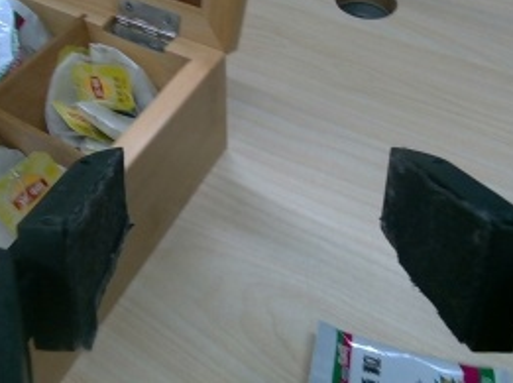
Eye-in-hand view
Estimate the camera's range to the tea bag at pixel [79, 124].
0.209 m, roughly.
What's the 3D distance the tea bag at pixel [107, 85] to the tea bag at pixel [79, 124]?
~0.028 m
